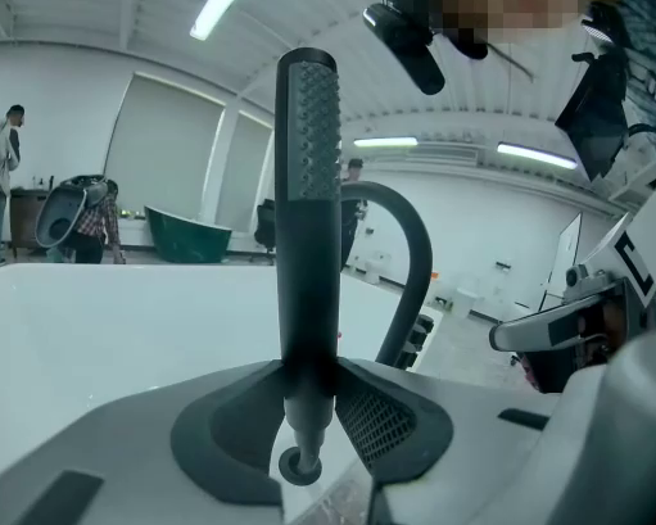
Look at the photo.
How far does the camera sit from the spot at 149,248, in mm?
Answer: 2129 mm.
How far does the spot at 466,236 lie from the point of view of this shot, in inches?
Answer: 133.5 in.
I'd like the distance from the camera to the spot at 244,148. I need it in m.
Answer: 2.931 m.
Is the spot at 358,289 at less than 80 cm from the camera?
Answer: No.
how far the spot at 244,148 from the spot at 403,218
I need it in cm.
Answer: 370.0 cm.
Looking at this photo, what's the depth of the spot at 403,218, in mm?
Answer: 208 mm.
